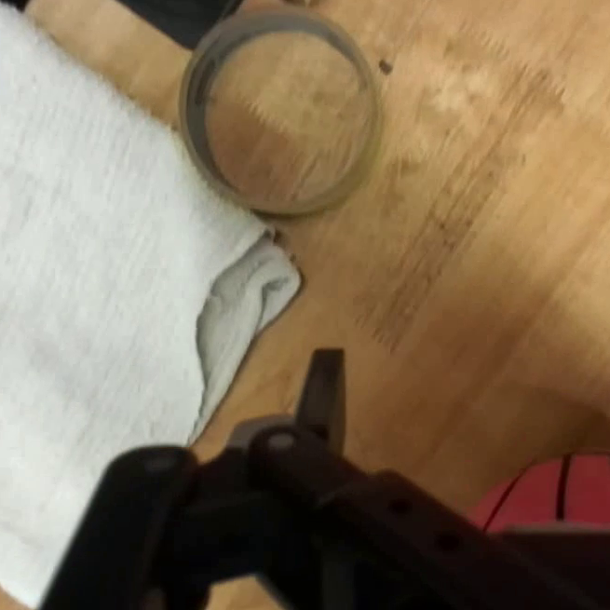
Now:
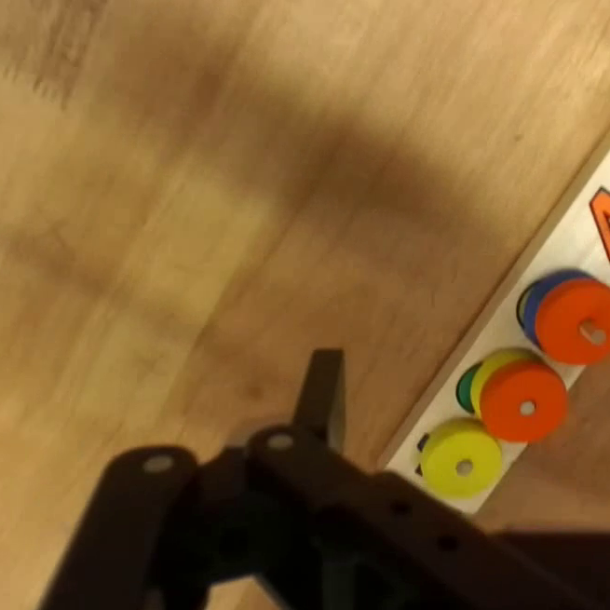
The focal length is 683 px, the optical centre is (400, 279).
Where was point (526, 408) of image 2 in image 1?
out of view
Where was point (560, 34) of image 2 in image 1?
out of view
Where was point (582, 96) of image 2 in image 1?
out of view
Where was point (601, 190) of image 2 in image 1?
out of view
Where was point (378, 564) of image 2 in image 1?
on the gripper
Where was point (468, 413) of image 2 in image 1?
out of view
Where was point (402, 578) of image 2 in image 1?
on the gripper
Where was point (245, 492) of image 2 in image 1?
on the gripper
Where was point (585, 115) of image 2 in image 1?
out of view
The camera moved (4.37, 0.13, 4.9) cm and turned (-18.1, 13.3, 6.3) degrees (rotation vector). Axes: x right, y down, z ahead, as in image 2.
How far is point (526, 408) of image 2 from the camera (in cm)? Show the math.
Same point in image 1: out of view, so can't triangulate
Depth ≈ 28.3 cm
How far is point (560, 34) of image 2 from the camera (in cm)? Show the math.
Same point in image 1: out of view, so can't triangulate
Depth ≈ 26.6 cm
